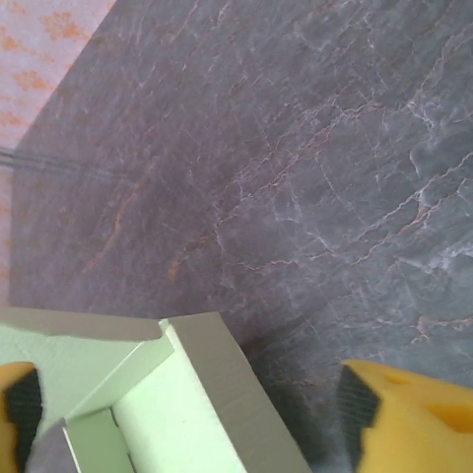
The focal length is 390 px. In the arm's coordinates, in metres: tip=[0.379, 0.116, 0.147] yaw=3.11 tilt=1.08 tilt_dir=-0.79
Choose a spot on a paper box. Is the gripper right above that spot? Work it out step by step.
Paper box: pixel (155, 396)
Where the gripper would land: (421, 347)
Error right in the picture ≈ -0.160 m
Error up in the picture ≈ -0.042 m
Picture right, in the arm's axes = (cos(yaw), sin(yaw)) = (cos(3.11), sin(3.11)) = (-1.000, 0.032)
Picture up, in the arm's axes = (-sin(yaw), cos(yaw)) = (-0.032, -1.000)
Move = error right · picture right + error up · picture up = -0.160 · (-1.000, 0.032) + (-0.042) · (-0.032, -1.000) = (0.161, 0.037) m
Goal = tip + move = (0.379, 0.116) + (0.161, 0.037) = (0.540, 0.153) m
Distance to move = √(0.161² + 0.037²) = 0.165 m
Lined up (within 0.02 m)? 0.165 ≥ 0.02, so no
